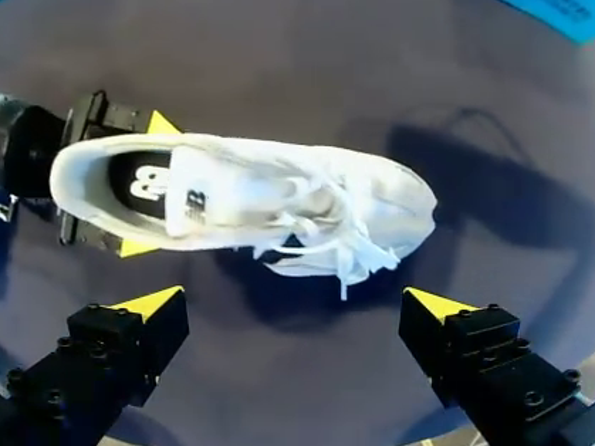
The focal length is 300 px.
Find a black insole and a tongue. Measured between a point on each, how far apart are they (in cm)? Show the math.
Black insole: at (138, 175), depth ≈ 21.4 cm
Tongue: at (213, 191), depth ≈ 16.5 cm
Offset in the image plane ≈ 7.9 cm
Depth offset = 21.4 - 16.5 = 4.9 cm
Straight-line distance = sqrt(offset in the image plane^2 + depth offset^2) = sqrt(7.9^2 + 4.9^2) = 9.3 cm
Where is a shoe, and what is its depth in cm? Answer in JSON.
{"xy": [318, 210], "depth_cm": 18.8}
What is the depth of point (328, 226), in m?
0.189
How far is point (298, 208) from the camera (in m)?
0.184
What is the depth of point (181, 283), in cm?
25.6
